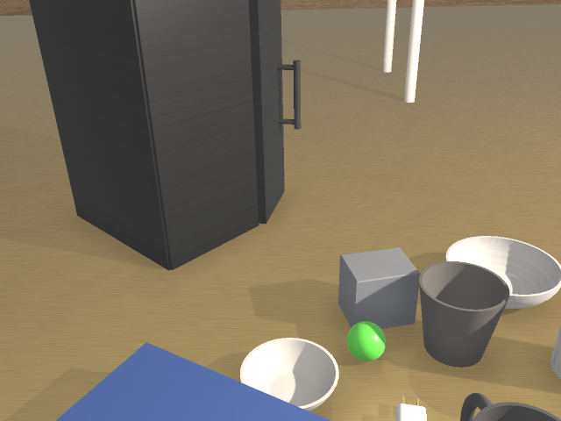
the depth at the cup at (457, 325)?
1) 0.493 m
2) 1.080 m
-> 1
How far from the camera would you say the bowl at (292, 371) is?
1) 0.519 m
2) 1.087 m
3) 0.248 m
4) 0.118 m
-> 1
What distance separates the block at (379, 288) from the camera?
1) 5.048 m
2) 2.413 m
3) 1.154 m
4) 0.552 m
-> 4
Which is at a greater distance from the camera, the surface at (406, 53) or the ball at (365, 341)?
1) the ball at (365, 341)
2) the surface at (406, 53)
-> 2
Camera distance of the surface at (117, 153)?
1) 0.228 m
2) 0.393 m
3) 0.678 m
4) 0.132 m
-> 3
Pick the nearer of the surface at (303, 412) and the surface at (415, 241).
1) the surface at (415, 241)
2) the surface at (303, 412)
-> 2
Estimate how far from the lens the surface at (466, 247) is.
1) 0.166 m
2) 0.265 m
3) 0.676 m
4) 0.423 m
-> 3
